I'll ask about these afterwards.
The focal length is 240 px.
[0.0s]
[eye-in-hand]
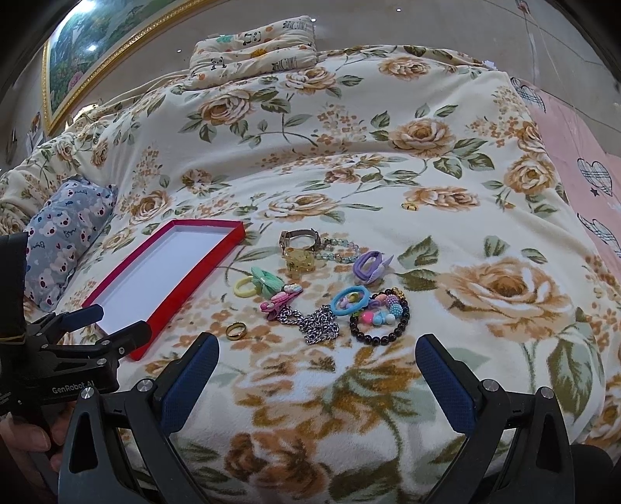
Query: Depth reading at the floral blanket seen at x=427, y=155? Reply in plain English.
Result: The depth is 555 millimeters.
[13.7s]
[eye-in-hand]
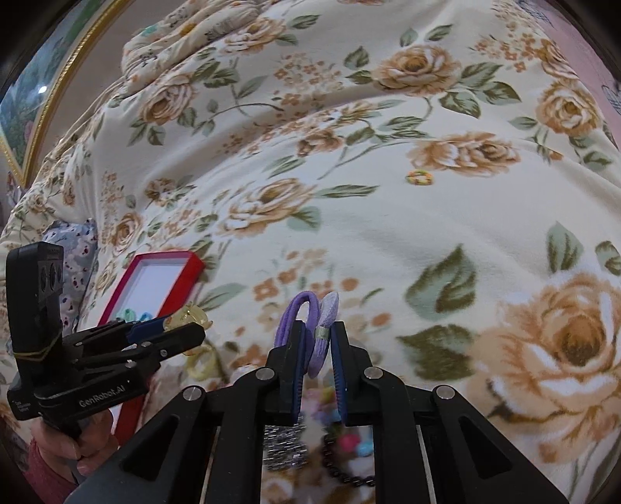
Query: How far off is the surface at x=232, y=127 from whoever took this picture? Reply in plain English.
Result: It's about 447 millimeters away.
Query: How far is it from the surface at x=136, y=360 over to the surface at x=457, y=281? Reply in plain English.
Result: Roughly 223 millimeters.
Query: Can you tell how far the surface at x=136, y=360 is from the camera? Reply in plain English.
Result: I'd say 108 millimeters.
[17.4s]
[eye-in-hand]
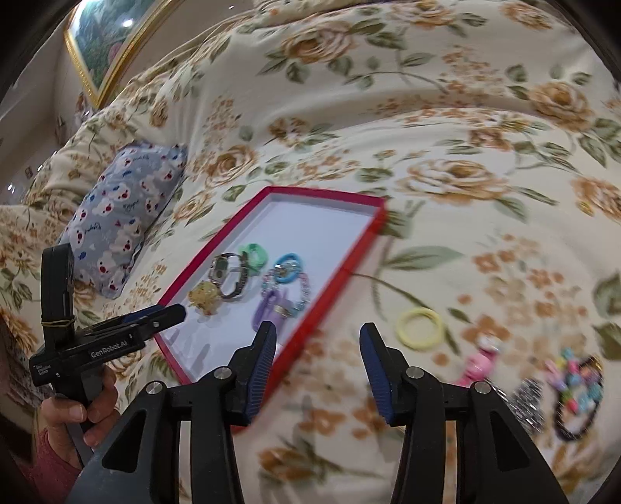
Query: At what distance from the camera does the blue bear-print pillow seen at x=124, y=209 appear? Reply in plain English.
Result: Maybe 521 millimeters.
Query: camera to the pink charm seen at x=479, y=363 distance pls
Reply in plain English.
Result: Somewhere near 129 millimeters.
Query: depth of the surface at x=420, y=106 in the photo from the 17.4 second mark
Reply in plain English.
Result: 393 millimeters.
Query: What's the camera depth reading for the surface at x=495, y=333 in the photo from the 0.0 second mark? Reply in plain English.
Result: Around 169 millimeters.
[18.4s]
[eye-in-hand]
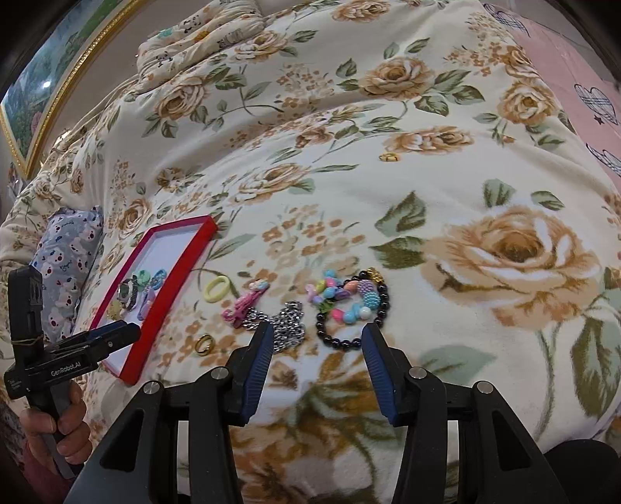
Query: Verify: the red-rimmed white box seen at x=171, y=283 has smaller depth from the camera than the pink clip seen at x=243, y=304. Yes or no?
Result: no
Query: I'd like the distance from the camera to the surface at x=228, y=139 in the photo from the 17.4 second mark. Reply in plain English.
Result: Depth: 561 millimeters.
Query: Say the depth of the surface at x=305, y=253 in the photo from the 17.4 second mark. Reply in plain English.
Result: The camera is 288 millimeters from the surface at x=305, y=253 in the photo from the 17.4 second mark.
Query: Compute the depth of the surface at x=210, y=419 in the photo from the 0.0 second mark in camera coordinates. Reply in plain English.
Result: 154 millimeters, roughly.
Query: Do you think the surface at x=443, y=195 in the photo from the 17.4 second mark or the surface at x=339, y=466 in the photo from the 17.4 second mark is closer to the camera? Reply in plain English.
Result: Looks like the surface at x=339, y=466 in the photo from the 17.4 second mark.
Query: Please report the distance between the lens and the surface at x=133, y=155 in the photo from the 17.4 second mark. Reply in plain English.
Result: Estimated at 569 millimeters.
